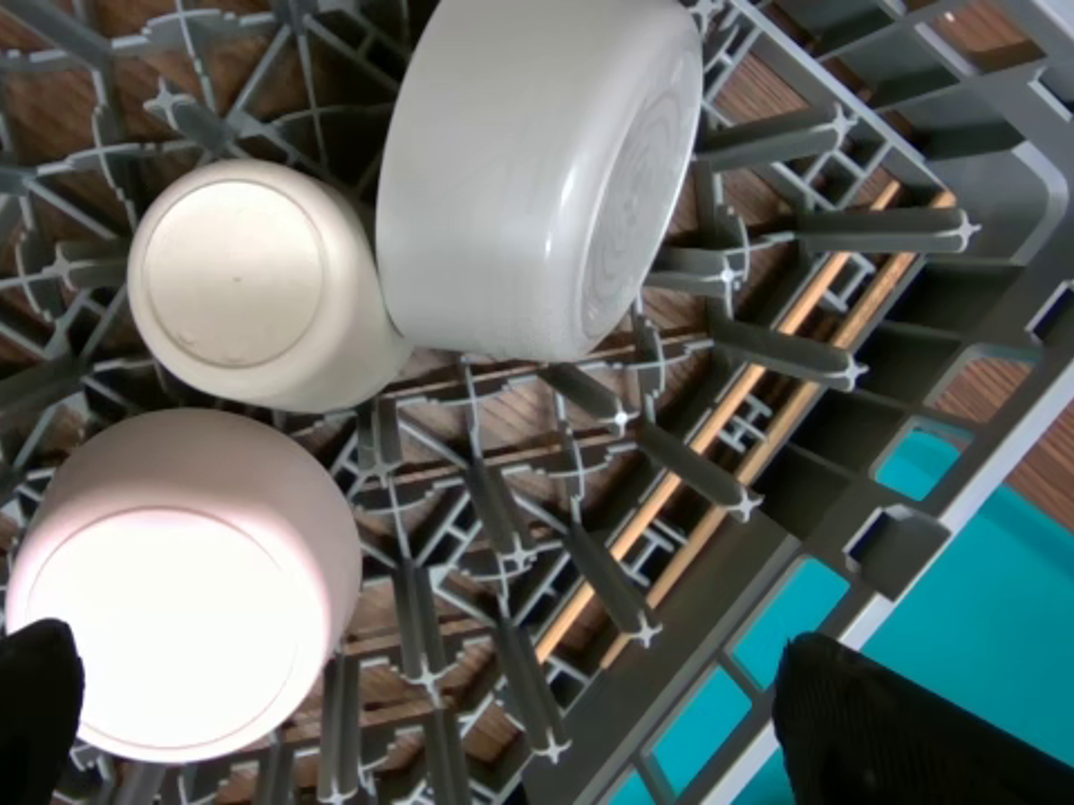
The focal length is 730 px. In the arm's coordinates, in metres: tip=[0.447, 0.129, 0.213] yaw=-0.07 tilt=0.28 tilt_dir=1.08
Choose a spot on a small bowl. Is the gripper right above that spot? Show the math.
Small bowl: pixel (551, 92)
Where the gripper would land: (373, 391)
Gap right in the picture ≈ 0.036 m
Gap up in the picture ≈ 0.087 m
Picture right, in the arm's axes = (cos(yaw), sin(yaw)) = (cos(-0.07), sin(-0.07)) = (0.998, -0.070)
Picture up, in the arm's axes = (-sin(yaw), cos(yaw)) = (0.070, 0.998)
Move = gap right × picture right + gap up × picture up = 0.036 × (0.998, -0.070) + 0.087 × (0.070, 0.998) = (0.042, 0.084) m
New position = tip + move = (0.447, 0.129) + (0.042, 0.084) = (0.489, 0.213) m
Distance to move = √(0.042² + 0.084²) = 0.094 m
Lined up (within 0.02 m)? 0.094 ≥ 0.02, so no
